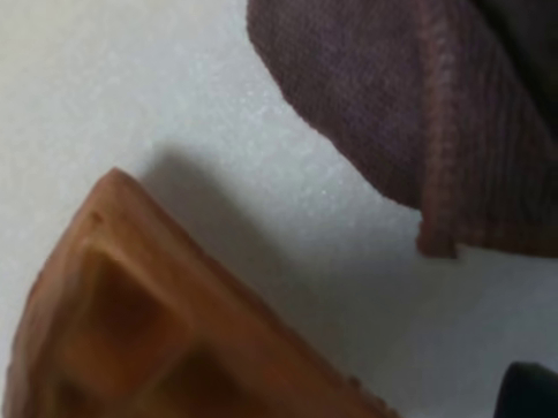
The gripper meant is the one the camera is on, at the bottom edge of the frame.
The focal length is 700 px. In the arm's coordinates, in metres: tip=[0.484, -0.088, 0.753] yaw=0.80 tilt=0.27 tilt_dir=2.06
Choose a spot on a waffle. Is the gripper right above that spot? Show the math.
Waffle: at (166, 390)
Spot straight below the gripper: (215, 416)
Gap right in the image ≈ -0.009 m
Gap up in the image ≈ 0.006 m
Image right, in the arm's axes = (cos(yaw), sin(yaw)) = (cos(0.80), sin(0.80)) = (0.697, 0.717)
Image up, in the arm's axes = (-sin(yaw), cos(yaw)) = (-0.717, 0.697)
Move = gap right × image right + gap up × image up = -0.009 × (0.697, 0.717) + 0.006 × (-0.717, 0.697) = (-0.011, -0.002) m
New position = tip + move = (0.484, -0.088) + (-0.011, -0.002) = (0.473, -0.090) m
Distance to move = √((-0.011)² + (-0.002)²) = 0.011 m
Lined up (within 0.02 m)? 0.011 < 0.02, so yes
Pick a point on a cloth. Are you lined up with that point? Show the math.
Cloth: at (430, 70)
Spot straight below the gripper: (215, 416)
Gap right in the image ≈ 0.031 m
Gap up in the image ≈ 0.058 m
Image right, in the arm's axes = (cos(yaw), sin(yaw)) = (cos(0.80), sin(0.80)) = (0.697, 0.717)
Image up, in the arm's axes = (-sin(yaw), cos(yaw)) = (-0.717, 0.697)
Move = gap right × image right + gap up × image up = 0.031 × (0.697, 0.717) + 0.058 × (-0.717, 0.697) = (-0.020, 0.063) m
New position = tip + move = (0.484, -0.088) + (-0.020, 0.063) = (0.464, -0.025) m
Distance to move = √((-0.020)² + 0.063²) = 0.066 m
Lined up (within 0.02 m)? 0.066 ≥ 0.02, so no
